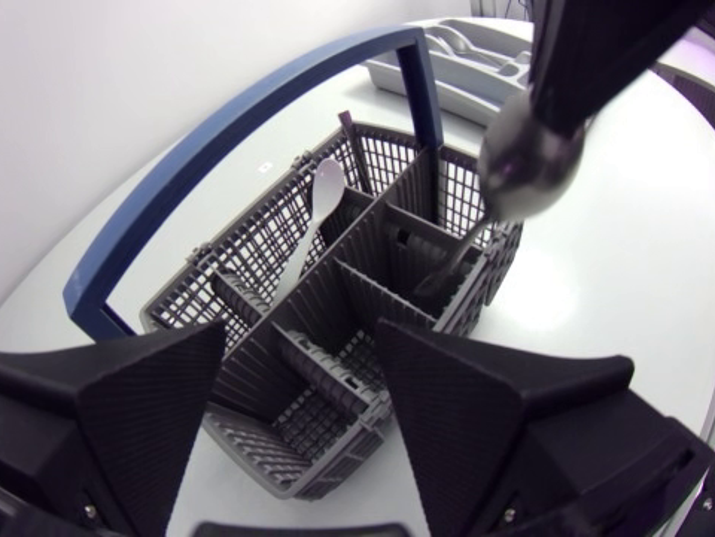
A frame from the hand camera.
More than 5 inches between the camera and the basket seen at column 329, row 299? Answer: Yes
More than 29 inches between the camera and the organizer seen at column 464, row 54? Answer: No
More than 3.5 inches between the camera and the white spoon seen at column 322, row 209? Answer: Yes
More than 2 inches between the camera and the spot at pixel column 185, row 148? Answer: Yes
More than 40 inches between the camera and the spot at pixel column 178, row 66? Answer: No
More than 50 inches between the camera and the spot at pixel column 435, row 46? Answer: No
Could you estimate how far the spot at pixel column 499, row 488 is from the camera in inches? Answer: 1.8 inches
